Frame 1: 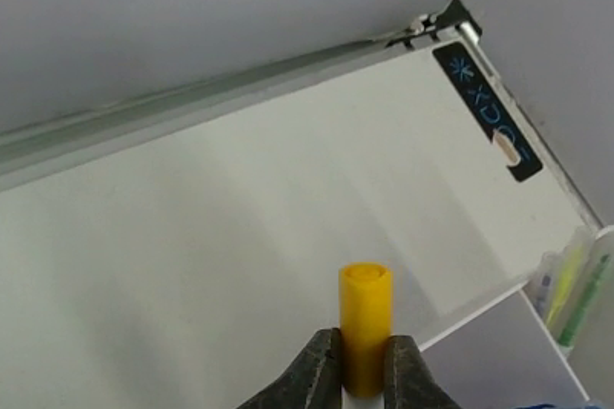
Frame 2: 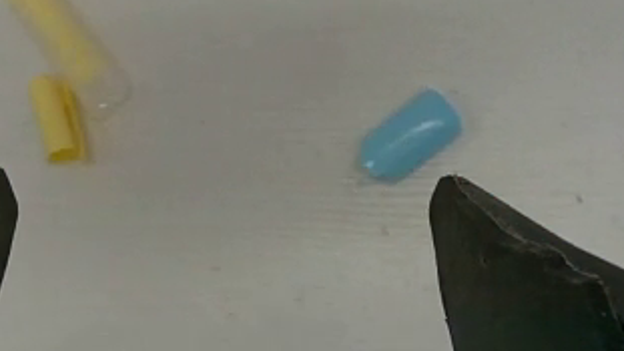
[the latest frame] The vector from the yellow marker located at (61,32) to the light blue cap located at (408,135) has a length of 17.3 cm.
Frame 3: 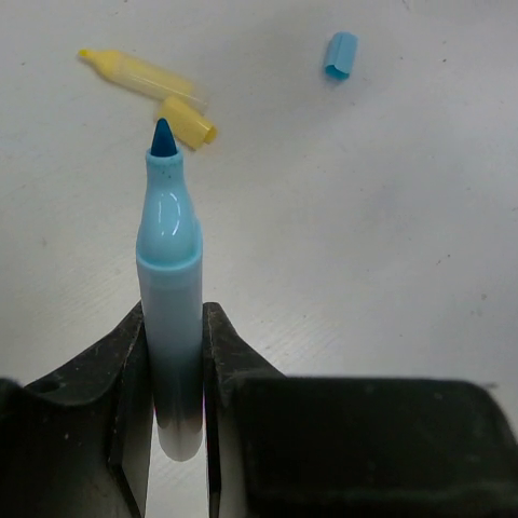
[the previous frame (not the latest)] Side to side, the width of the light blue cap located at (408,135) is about 2.5 cm.
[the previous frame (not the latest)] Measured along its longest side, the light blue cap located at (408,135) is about 4.6 cm.
